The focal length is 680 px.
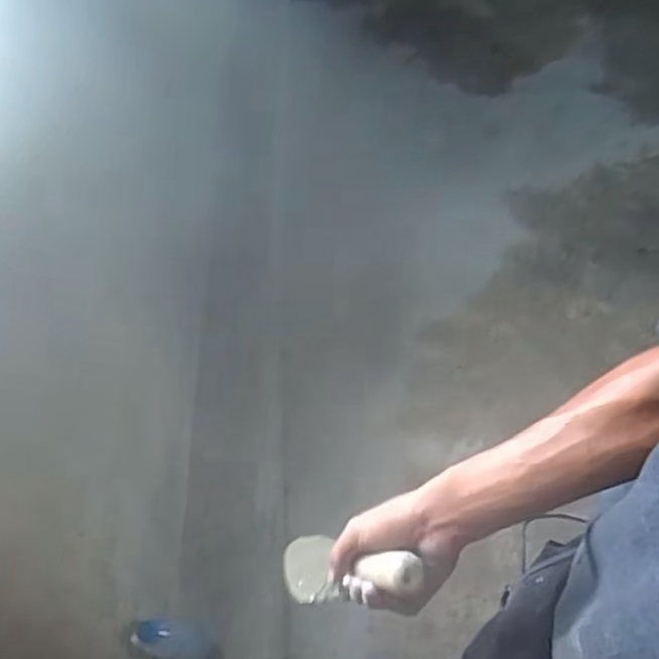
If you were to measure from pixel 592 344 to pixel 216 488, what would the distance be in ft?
3.271

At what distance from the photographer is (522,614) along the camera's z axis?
0.567m

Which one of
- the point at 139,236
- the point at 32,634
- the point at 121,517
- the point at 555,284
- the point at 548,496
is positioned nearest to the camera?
the point at 548,496

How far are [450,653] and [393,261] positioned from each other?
96.8 centimetres

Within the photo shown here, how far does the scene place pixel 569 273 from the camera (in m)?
1.868

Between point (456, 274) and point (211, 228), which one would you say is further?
point (456, 274)

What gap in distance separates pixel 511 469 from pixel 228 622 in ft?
3.255

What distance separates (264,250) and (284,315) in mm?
198

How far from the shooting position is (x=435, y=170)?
205.3 centimetres

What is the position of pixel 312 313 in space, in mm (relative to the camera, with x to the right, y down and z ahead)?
(-42, -39, 1707)

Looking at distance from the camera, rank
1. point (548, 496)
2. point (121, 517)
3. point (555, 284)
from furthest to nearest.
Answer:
1. point (555, 284)
2. point (121, 517)
3. point (548, 496)

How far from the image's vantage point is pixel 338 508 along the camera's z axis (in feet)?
4.913

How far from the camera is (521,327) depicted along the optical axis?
1769 millimetres

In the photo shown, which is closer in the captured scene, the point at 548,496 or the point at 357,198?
the point at 548,496

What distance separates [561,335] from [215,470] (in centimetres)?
94.4

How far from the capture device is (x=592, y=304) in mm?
1787

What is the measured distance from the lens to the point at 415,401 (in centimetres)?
164.7

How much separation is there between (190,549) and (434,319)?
2.731 feet

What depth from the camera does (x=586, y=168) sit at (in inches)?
81.28

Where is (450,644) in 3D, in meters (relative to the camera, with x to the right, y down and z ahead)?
(0.241, 0.625, 1.343)

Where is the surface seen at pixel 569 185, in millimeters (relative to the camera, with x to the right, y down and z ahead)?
(724, -432, 2037)

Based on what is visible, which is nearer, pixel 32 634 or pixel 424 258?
pixel 32 634

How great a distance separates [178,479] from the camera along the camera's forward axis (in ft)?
4.634
